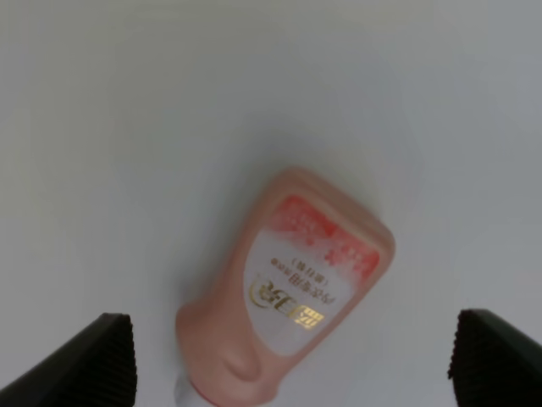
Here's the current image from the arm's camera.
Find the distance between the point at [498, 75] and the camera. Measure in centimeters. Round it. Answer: I'd estimate 19 cm.
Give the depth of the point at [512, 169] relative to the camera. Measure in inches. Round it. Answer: Roughly 8 in.
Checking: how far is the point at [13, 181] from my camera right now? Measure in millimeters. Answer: 216 mm or so.
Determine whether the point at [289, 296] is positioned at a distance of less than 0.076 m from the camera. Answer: no
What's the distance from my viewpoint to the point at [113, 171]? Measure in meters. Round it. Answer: 0.21 m or so.
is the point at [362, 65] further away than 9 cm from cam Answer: yes
